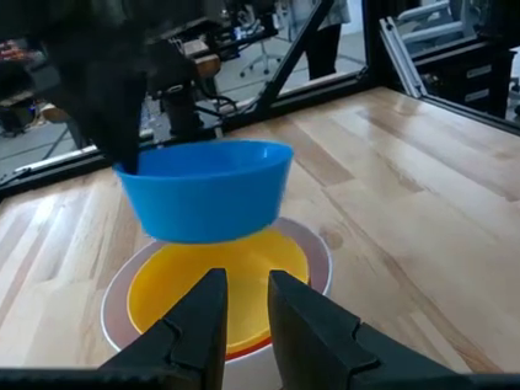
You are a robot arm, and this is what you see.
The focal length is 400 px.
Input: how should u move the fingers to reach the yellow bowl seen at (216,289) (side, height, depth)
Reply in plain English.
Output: Go 9 millimeters left, 11 millimeters up and 16 millimeters back.
